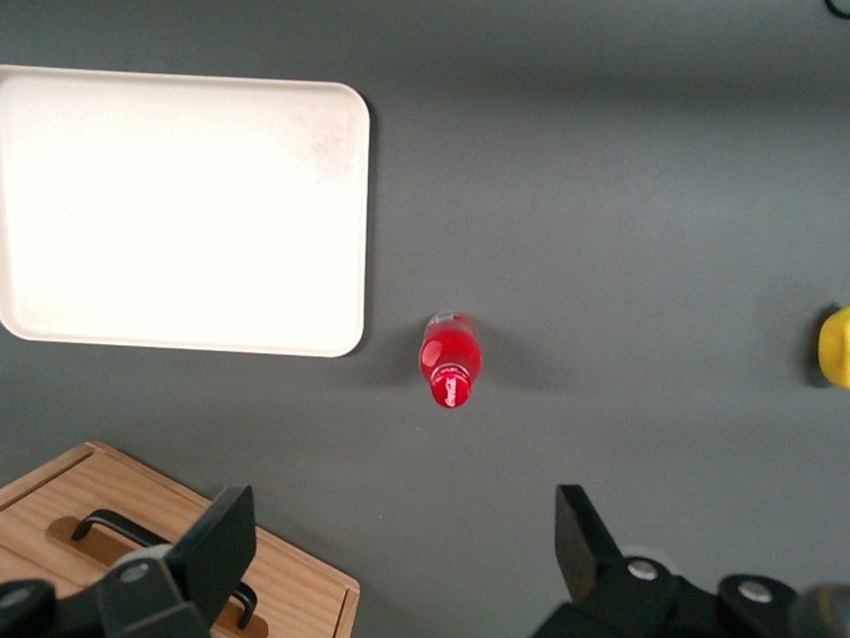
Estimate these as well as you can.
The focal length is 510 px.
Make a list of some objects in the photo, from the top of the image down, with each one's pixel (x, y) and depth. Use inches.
1. white rectangular tray: [158, 210], 20.2 in
2. red bottle: [450, 354], 15.2 in
3. wooden box: [299, 596], 20.3 in

